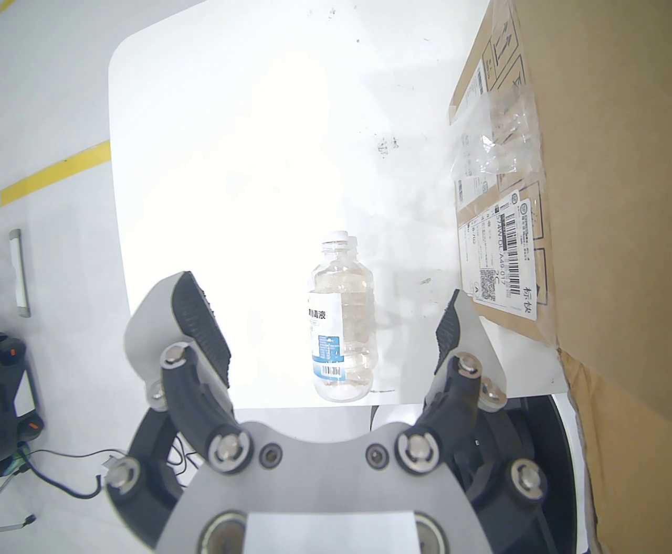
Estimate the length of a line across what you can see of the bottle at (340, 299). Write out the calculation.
True span ≈ 17.9 cm
Endpoints: (336, 231), (346, 401)
Span in pixels = √((346 − 336)² + (401 − 231)²) = 170 px
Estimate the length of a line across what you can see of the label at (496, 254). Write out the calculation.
True span ≈ 8.2 cm
Endpoints: (493, 205), (501, 310)
Span in pixels = √((501 − 493)² + (310 − 205)²) = 105 px
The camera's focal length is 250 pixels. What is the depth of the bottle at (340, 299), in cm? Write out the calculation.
Distance from the camera = focal length × true span ÷ span in pixels = 250 × 17.9 ÷ 170 = 26.3 cm
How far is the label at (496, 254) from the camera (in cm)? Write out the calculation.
Distance from the camera = focal length × true span ÷ span in pixels = 250 × 8.2 ÷ 105 = 19.5 cm
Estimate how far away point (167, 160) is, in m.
0.35
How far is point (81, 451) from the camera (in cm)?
119.6
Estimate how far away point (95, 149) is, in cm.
108.7
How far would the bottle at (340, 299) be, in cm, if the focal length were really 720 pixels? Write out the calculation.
Distance from the camera = focal length × true span ÷ span in pixels = 720 × 17.9 ÷ 170 = 75.8 cm
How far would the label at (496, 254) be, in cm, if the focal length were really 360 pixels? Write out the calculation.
Distance from the camera = focal length × true span ÷ span in pixels = 360 × 8.2 ÷ 105 = 28.1 cm
